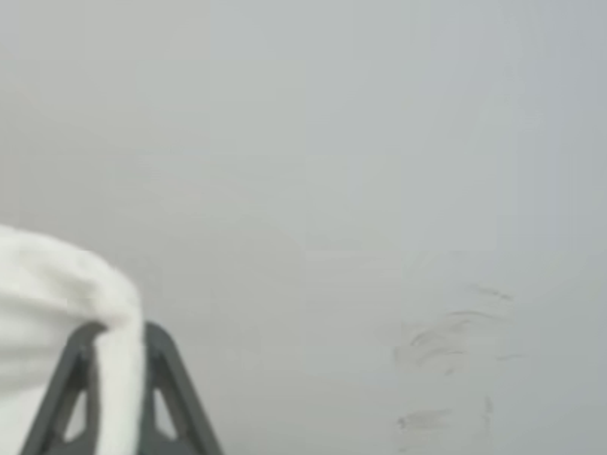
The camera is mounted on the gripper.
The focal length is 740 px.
1. What's the distance to the spot at [384, 3] from the camera position? (in millimetres)
~527 millimetres
2. Can you tell me which is farther away, the spot at [376, 415] or the spot at [552, 87]?
The spot at [376, 415]
3. Tell me the distance from the viewpoint to the spot at [252, 351]. (in millimetres)
~641 millimetres
4. Depth estimate for the spot at [93, 96], please. (in millimetres)
~526 millimetres
5. Give me the range from the camera to the spot at [431, 88]. (in millimetres)
~558 millimetres
6. What is the depth value of the spot at [448, 123]? (in millimetres)
~570 millimetres
7. Calculate the distance from the spot at [431, 88] to the spot at [93, 96]. (in millimetres)
~238 millimetres
